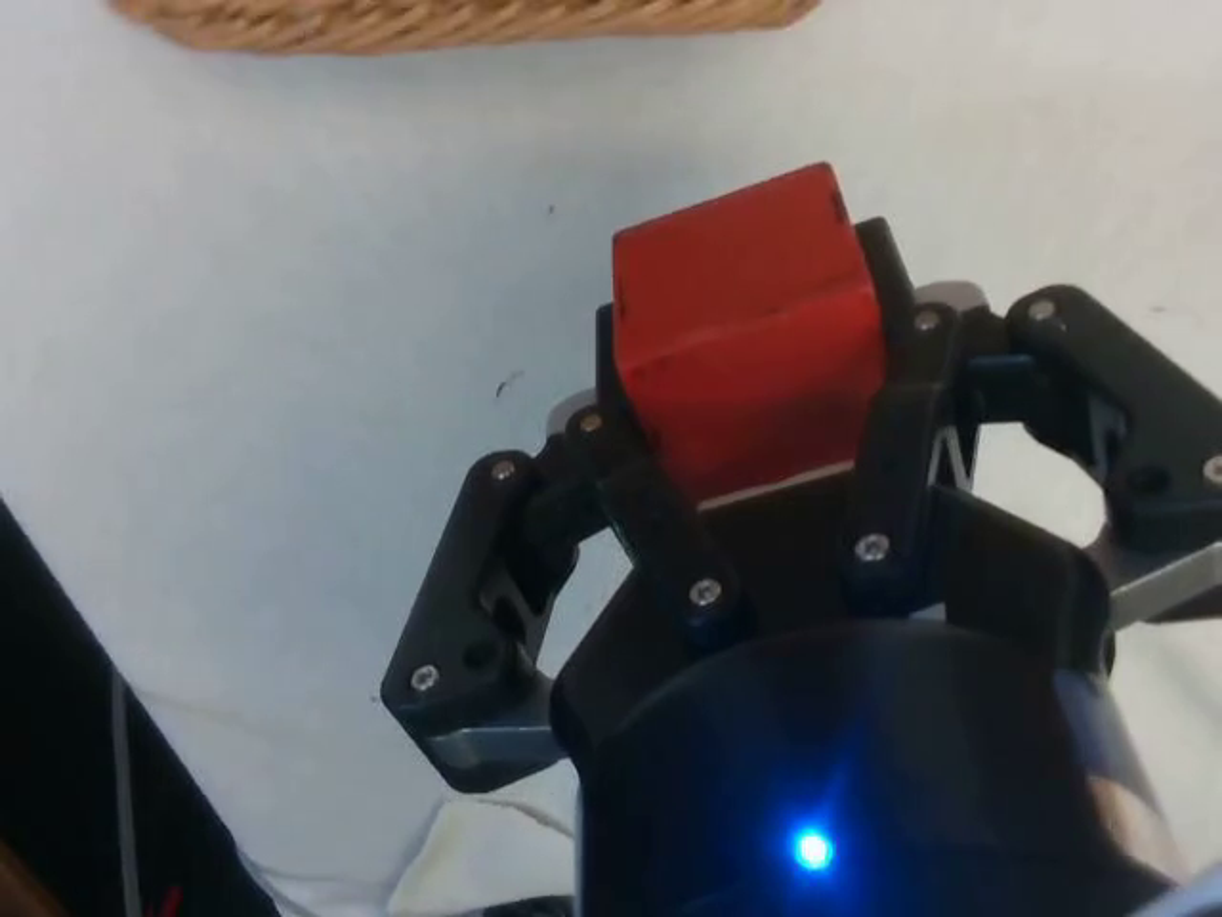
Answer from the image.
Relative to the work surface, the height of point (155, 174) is 0 cm.
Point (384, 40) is 7 cm above the work surface.
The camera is 34 cm above the work surface.
